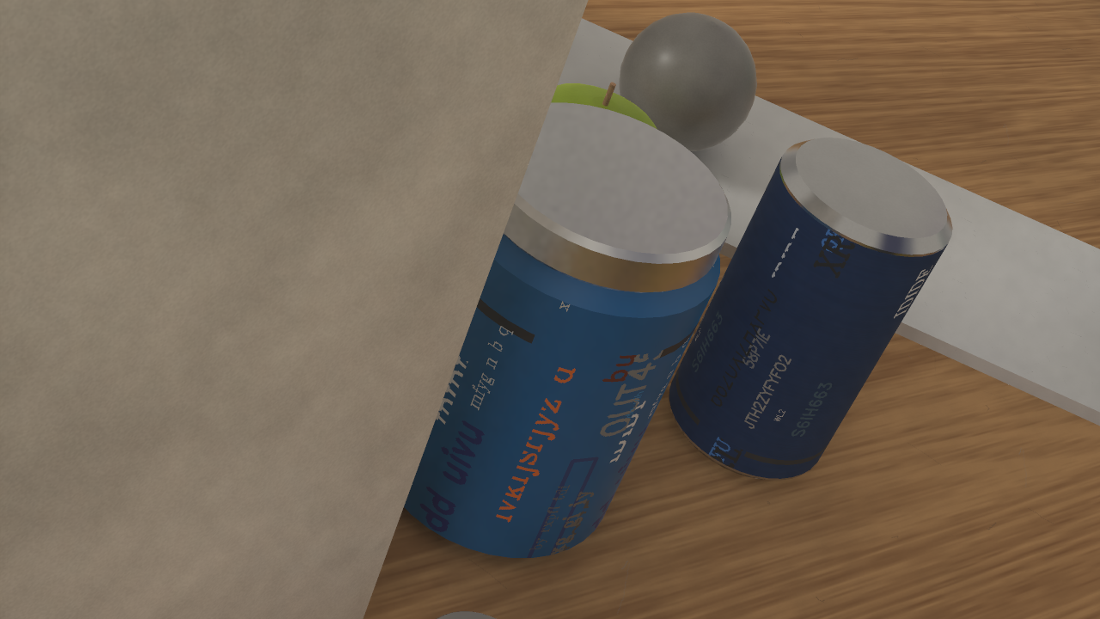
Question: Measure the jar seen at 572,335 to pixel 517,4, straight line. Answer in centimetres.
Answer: about 15.0 cm

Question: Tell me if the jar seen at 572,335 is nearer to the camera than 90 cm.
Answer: yes

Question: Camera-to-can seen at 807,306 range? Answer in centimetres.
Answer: about 52.5 cm

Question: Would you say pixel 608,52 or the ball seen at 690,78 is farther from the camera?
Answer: pixel 608,52

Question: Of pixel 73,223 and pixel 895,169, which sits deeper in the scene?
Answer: pixel 895,169

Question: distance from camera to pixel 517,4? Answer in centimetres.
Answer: about 30.8 cm

